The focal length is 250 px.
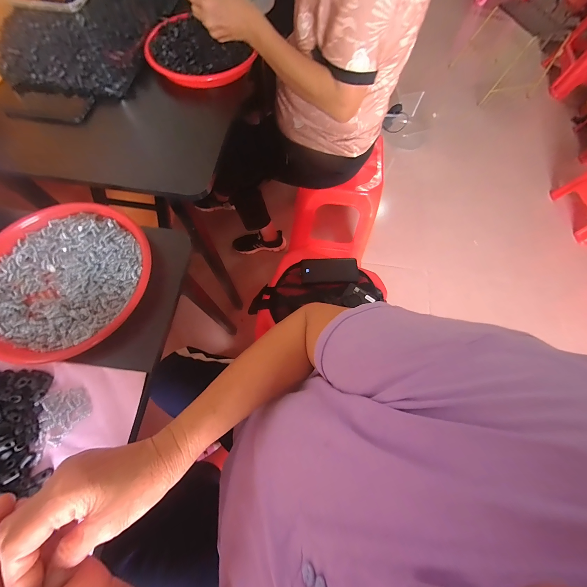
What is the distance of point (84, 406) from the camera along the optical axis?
1.047 feet

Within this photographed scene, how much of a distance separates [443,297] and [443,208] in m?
0.51

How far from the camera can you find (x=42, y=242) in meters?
0.39

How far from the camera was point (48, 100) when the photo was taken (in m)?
0.56

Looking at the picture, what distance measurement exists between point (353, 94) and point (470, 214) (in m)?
1.16

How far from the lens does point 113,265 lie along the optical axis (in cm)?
36.7

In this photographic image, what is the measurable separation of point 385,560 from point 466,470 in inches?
3.05

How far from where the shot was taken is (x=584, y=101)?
1595 mm

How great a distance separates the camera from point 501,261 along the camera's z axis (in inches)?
51.46

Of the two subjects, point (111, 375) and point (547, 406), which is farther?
point (111, 375)

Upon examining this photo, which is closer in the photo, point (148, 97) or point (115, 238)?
point (115, 238)

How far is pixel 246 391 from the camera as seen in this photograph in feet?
0.97

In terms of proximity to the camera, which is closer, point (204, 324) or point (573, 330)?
point (204, 324)

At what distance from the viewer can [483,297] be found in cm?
138.9

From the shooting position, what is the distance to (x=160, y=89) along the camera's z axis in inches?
22.44

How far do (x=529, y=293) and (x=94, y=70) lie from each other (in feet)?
6.06

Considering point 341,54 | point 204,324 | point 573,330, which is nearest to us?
point 341,54

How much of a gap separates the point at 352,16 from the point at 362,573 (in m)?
0.66

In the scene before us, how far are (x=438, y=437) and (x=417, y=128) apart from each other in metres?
1.93

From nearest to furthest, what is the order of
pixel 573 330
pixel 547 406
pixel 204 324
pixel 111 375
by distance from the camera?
1. pixel 547 406
2. pixel 111 375
3. pixel 204 324
4. pixel 573 330

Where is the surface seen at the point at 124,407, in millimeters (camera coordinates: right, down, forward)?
(-212, 143, 316)

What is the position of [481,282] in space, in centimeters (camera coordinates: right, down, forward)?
(102.7, -6.1, 137.5)

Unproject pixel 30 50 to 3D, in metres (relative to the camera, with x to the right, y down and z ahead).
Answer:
(-0.521, -0.481, 0.498)
